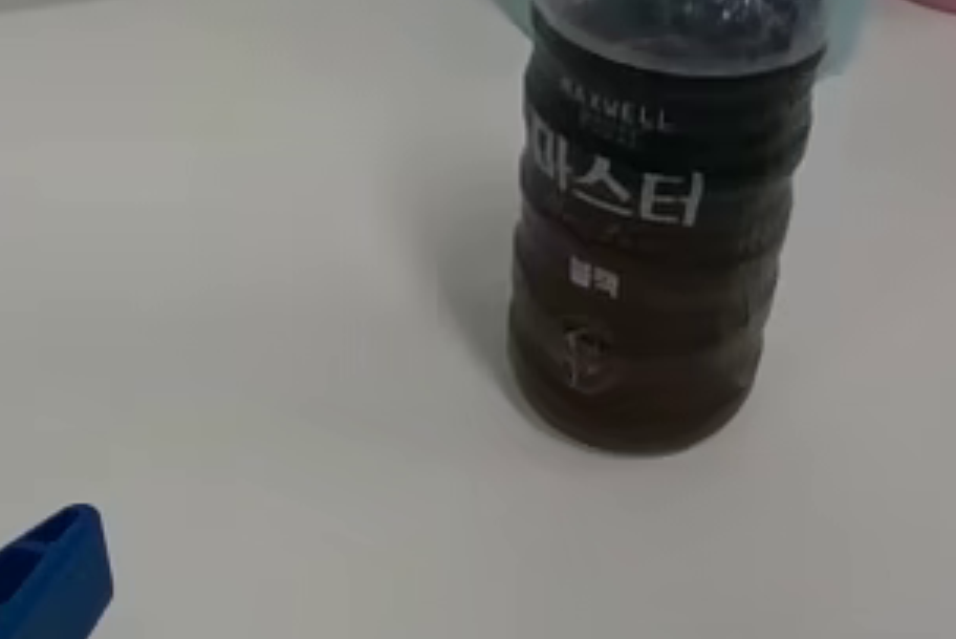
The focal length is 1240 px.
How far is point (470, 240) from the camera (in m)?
0.396
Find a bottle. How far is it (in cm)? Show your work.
Location: (680, 26)
Endpoints: (534, 62), (810, 85)
Apparent size = sqrt((810 - 534)^2 + (85 - 62)^2) = 277 px
Actual size ≈ 6.1 cm
Depth = focal length * actual size / apparent size = 1240 * 6.1 / 277 = 27.3 cm
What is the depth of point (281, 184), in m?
0.414
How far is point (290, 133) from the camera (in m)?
0.439
